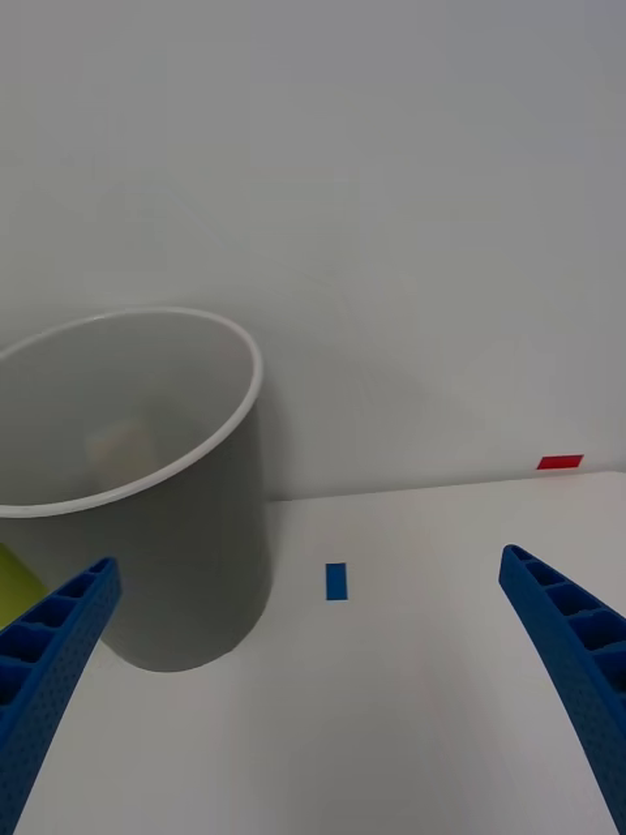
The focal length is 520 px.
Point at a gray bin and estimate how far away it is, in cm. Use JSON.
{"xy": [196, 561], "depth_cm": 32.2}
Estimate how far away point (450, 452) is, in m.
0.516
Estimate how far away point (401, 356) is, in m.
0.441
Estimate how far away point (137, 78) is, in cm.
30.7
